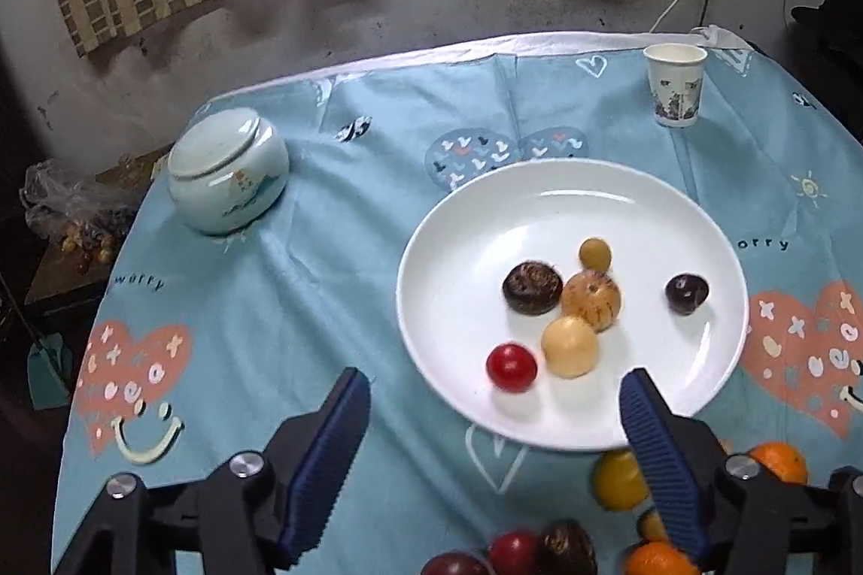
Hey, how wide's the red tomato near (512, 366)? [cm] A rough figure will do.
3 cm
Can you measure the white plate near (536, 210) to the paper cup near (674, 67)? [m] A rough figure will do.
0.22 m
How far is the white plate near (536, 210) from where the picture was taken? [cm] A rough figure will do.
40 cm
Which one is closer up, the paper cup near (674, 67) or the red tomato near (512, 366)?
the red tomato
